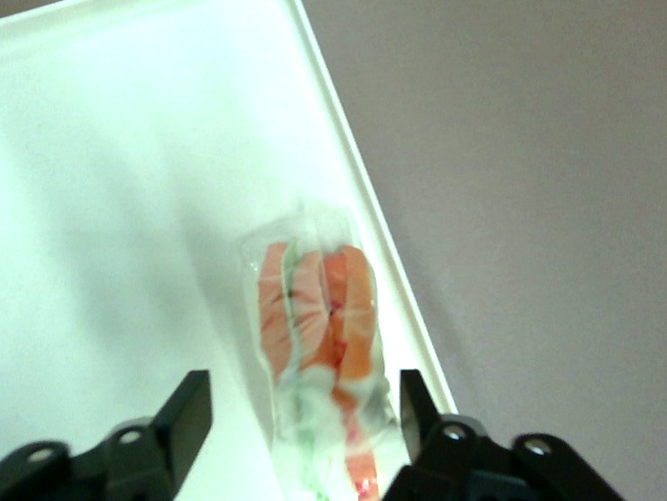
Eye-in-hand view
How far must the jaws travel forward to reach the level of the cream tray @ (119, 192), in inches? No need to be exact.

3 inches

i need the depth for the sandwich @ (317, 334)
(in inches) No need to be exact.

7 inches

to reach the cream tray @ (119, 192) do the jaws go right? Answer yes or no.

no

